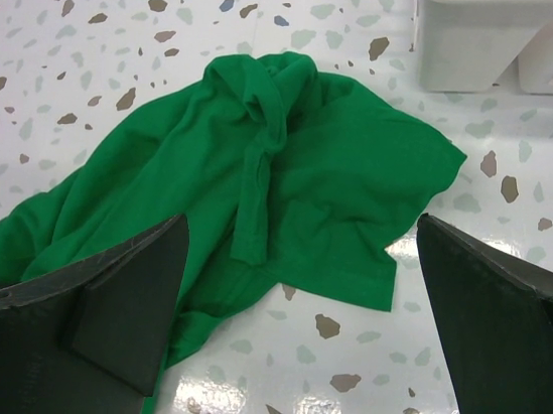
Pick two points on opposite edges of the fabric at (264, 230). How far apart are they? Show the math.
Real span ≈ 25.0 cm
Edges: (98, 148), (391, 294)
Span in pixels = √((391 − 98)² + (294 − 148)²) = 327 px
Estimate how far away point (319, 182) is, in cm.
27.1
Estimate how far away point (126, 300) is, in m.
0.10
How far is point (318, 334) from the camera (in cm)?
28.3
